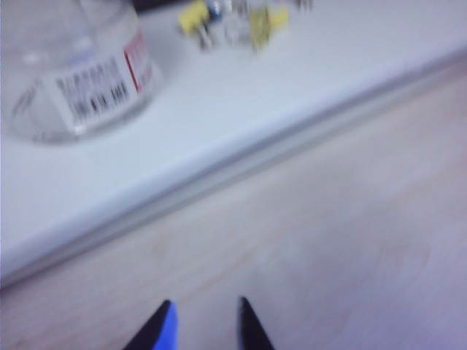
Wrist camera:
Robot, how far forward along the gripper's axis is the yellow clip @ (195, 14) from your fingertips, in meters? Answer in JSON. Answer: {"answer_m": 0.242}
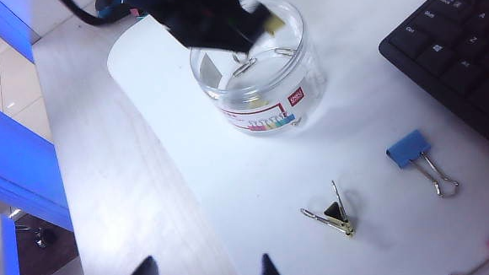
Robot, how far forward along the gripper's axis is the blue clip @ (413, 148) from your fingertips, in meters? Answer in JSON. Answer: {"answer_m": 0.155}
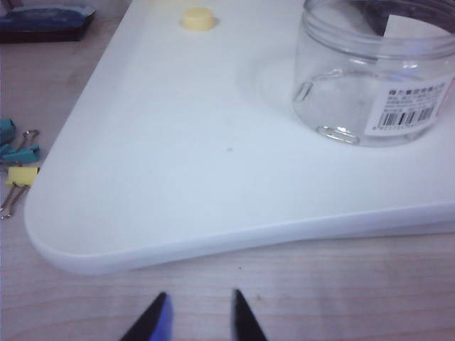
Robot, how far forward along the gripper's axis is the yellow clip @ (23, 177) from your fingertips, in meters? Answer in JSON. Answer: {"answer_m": 0.171}
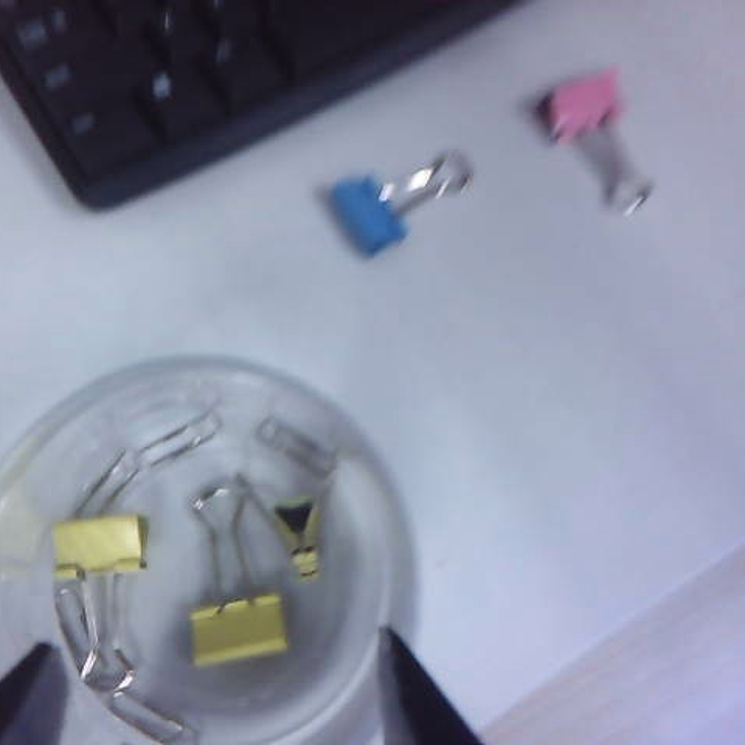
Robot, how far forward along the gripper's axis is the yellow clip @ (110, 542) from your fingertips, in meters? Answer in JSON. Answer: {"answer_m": 0.089}
